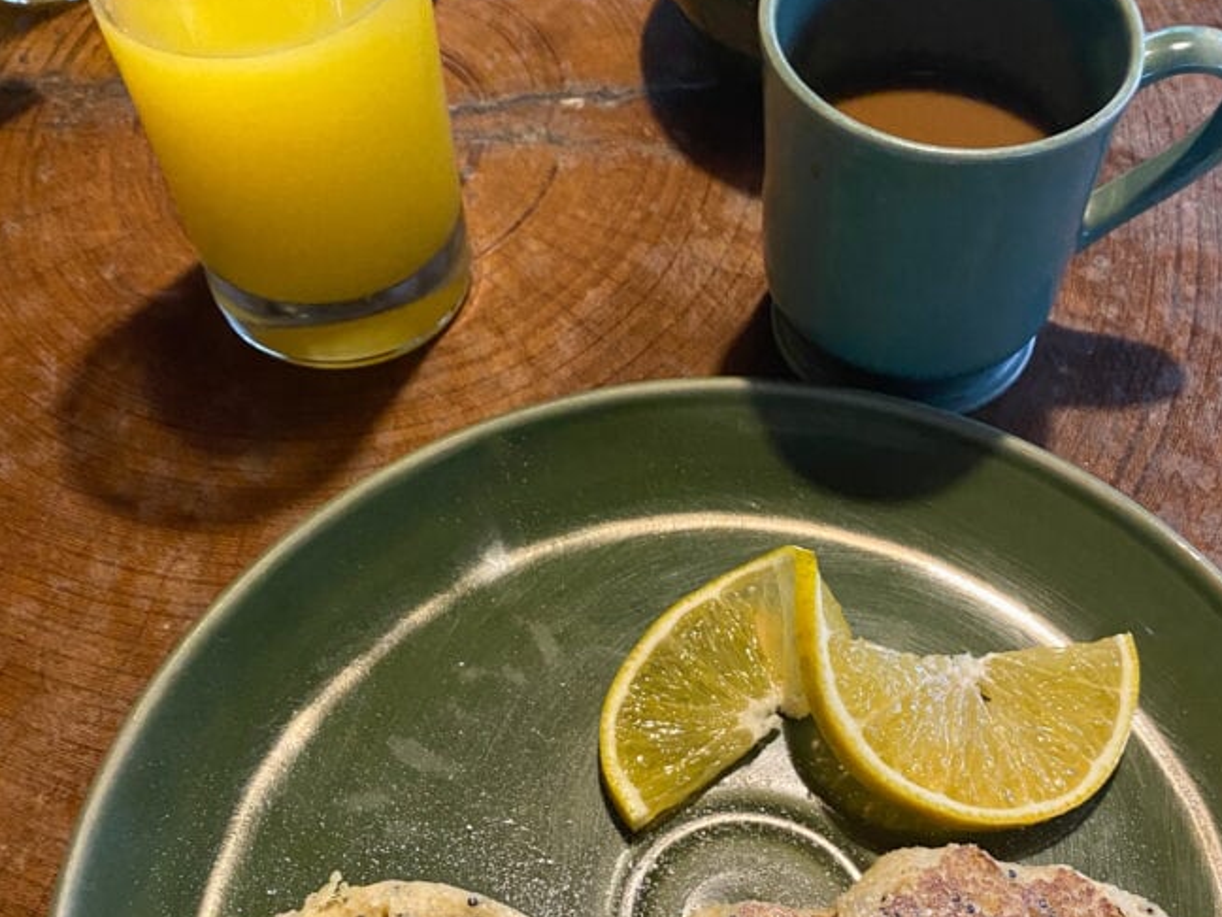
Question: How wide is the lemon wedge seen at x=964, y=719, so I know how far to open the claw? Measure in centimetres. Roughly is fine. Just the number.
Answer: 3

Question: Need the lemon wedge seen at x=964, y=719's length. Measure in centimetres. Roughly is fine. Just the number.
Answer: 6

